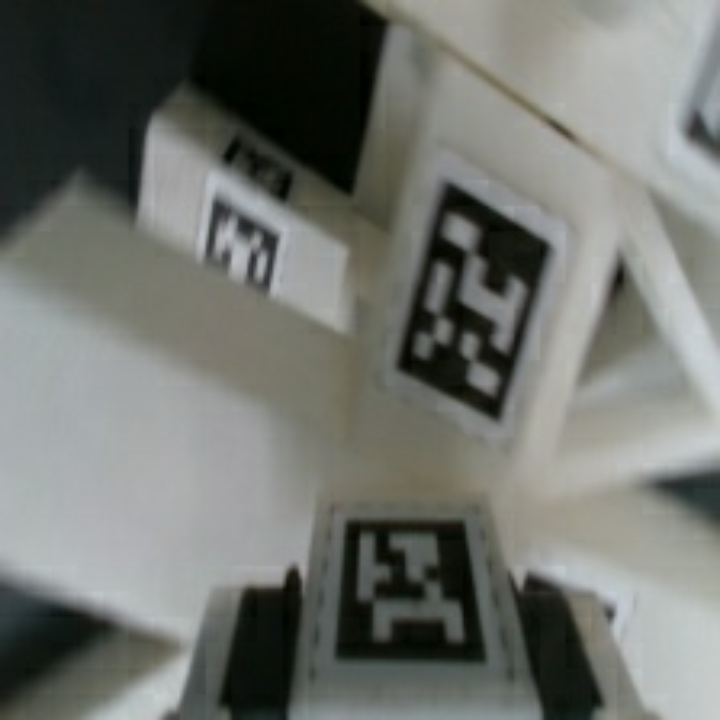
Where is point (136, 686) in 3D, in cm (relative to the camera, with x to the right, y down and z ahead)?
(-8.7, 7.1, 19.4)

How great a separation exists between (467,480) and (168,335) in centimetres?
5.4

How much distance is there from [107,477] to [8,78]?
129mm

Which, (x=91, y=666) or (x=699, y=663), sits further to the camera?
(x=91, y=666)

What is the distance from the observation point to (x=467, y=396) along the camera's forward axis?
0.289 feet

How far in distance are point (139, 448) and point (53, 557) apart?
21 mm

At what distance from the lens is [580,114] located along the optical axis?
0.254 ft

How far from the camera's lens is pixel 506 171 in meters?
0.08

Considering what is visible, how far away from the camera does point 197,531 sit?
90 millimetres

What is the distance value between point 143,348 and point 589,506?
0.09 metres

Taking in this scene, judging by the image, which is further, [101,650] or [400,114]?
[101,650]

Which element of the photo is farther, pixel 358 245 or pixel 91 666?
pixel 91 666

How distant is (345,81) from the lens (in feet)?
0.56

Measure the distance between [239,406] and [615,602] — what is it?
7.5 centimetres

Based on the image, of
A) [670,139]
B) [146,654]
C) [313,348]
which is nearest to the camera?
[670,139]

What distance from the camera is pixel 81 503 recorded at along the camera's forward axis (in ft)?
0.29

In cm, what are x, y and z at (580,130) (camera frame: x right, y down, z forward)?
(3.3, -1.9, 7.8)

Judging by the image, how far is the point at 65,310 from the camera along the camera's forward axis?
8.0 centimetres

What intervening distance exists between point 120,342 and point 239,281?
3.0cm

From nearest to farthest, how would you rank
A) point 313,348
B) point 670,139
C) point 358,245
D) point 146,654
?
point 670,139 < point 313,348 < point 358,245 < point 146,654

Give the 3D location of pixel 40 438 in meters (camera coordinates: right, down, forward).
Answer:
(-0.054, 0.008, 0.085)

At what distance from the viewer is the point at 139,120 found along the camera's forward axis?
174 millimetres

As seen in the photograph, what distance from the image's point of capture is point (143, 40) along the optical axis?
16.8 cm
